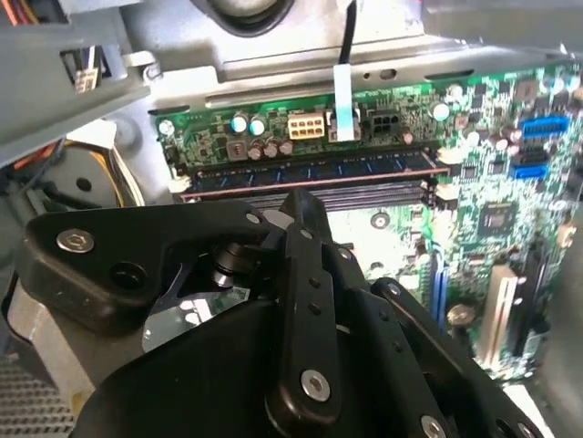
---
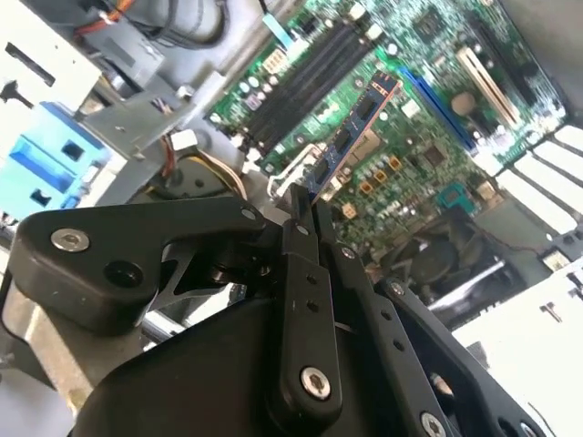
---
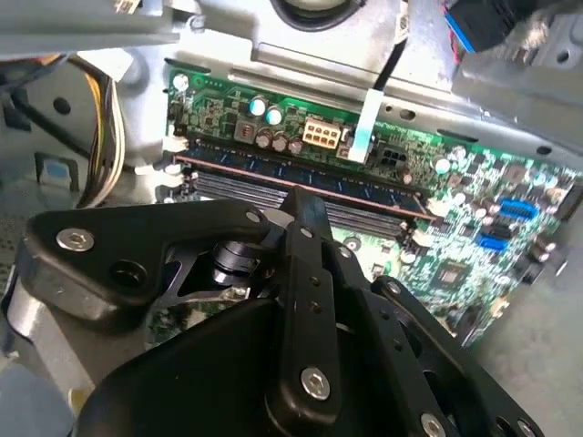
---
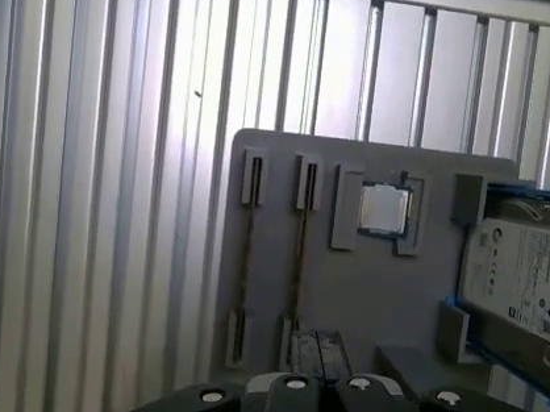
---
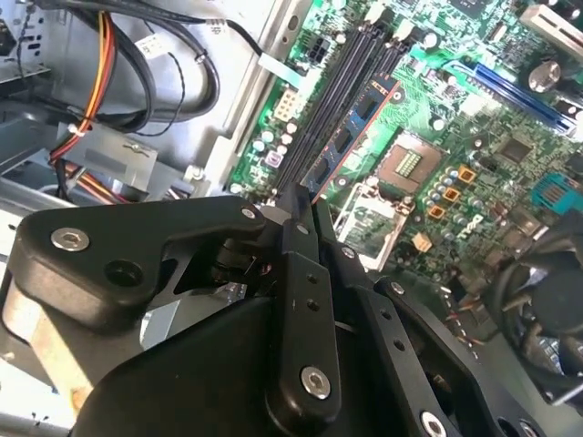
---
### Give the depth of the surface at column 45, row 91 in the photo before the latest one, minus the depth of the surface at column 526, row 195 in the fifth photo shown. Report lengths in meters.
0.051 m.

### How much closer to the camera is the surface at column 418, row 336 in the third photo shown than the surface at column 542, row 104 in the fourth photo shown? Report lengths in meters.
0.279 m.

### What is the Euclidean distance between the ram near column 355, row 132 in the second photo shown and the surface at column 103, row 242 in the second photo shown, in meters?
0.105 m.

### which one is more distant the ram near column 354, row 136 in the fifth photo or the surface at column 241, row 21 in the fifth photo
The surface at column 241, row 21 in the fifth photo.

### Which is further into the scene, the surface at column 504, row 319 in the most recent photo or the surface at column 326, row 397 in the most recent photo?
The surface at column 504, row 319 in the most recent photo.

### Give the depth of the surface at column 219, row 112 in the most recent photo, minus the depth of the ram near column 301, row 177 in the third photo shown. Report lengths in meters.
0.087 m.

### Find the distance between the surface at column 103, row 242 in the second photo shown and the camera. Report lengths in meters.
0.073 m.

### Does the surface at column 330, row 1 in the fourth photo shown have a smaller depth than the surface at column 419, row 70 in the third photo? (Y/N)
N.

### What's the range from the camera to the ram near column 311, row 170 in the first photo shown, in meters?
0.190 m.

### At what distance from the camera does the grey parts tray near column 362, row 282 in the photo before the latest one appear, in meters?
0.369 m.

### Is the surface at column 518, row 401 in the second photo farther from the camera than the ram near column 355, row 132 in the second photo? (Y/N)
Y.

